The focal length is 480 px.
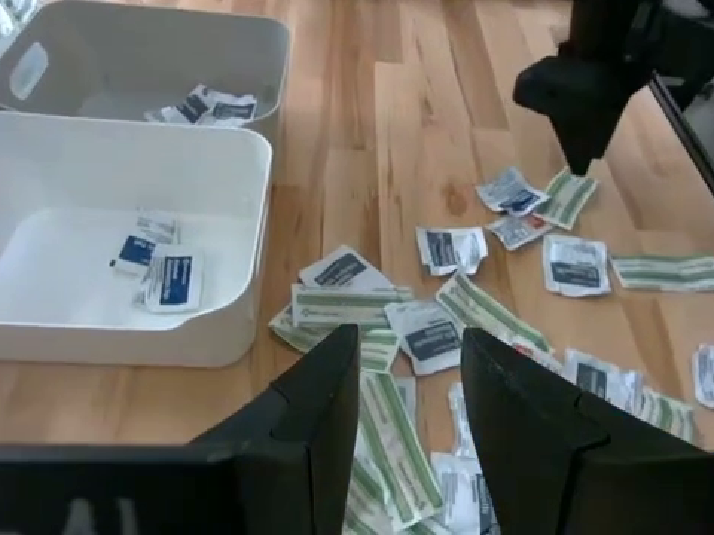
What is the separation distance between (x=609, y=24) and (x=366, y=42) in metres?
0.285

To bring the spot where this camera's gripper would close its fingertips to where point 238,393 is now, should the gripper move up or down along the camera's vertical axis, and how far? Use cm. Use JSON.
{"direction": "down", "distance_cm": 5.6}

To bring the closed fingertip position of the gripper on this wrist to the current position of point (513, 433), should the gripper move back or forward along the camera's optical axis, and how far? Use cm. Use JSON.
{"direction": "back", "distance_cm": 3.2}

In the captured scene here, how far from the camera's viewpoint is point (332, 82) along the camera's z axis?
0.489 metres

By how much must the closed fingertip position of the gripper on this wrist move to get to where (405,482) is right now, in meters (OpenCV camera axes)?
(0.013, 0.100, 0.157)

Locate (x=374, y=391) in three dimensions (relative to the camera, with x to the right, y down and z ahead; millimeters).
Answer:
(11, 75, 291)

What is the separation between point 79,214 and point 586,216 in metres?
0.401

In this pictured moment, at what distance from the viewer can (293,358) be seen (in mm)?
308

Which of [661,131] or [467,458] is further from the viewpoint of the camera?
[661,131]

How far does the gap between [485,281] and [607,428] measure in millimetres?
301

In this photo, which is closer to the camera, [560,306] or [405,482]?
[405,482]

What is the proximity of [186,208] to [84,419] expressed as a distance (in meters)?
0.158

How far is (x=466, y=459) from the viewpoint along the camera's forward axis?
0.276m

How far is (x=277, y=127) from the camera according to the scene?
1.149 feet

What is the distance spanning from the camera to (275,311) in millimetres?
329

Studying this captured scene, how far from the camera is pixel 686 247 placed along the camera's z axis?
1.278ft

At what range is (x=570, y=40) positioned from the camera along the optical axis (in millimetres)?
347

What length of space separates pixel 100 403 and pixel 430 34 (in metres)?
0.502

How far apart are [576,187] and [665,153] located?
12.5 centimetres

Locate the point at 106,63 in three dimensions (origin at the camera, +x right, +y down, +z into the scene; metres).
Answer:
(-0.217, -0.177, 0.424)

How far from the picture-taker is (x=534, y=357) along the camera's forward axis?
318 millimetres

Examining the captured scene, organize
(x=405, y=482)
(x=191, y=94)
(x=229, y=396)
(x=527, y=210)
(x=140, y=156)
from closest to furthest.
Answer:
(x=405, y=482) < (x=229, y=396) < (x=140, y=156) < (x=527, y=210) < (x=191, y=94)

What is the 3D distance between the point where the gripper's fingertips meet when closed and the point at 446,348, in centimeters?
21.7

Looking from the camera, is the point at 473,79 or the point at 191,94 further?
the point at 473,79

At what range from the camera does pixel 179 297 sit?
0.321m

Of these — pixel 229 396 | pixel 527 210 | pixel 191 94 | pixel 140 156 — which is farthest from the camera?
pixel 191 94

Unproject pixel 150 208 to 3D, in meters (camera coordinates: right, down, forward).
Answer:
(-0.152, -0.044, 0.362)
